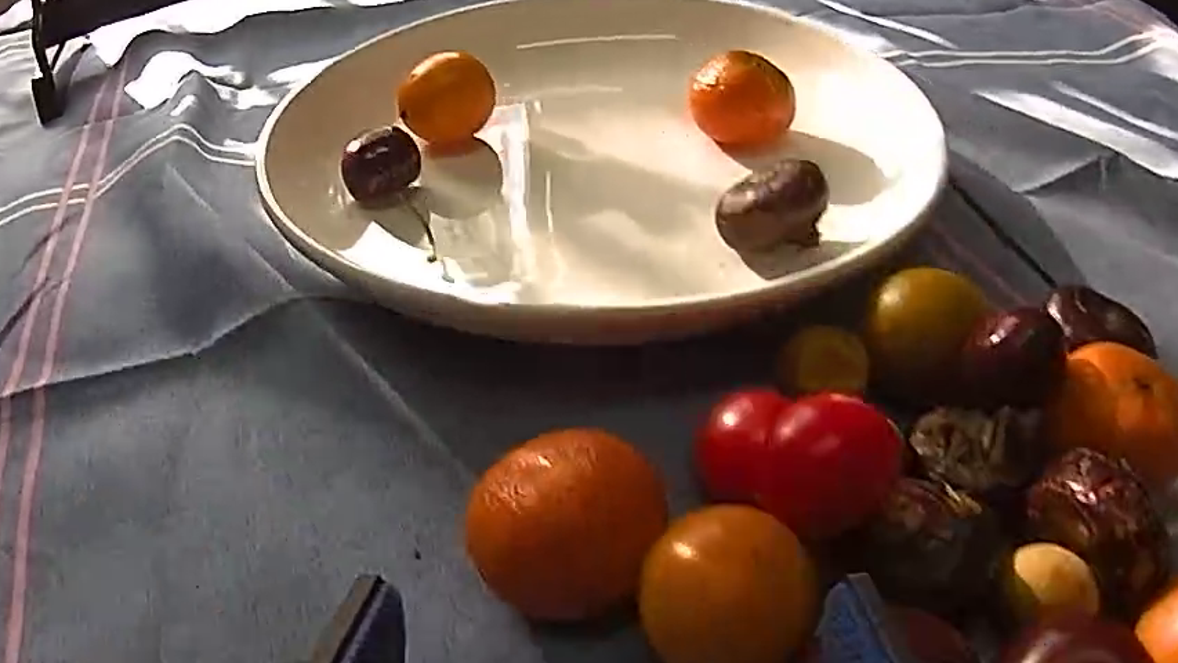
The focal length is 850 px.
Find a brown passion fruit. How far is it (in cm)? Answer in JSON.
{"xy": [769, 205], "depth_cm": 25.5}
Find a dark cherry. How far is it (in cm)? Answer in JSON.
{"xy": [383, 163], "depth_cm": 29.5}
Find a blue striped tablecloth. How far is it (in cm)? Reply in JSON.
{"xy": [69, 471], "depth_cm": 21.6}
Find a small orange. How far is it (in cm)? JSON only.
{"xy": [445, 98], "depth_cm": 31.6}
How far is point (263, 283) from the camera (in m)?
0.26
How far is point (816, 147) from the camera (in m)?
0.33
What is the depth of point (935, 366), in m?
0.21
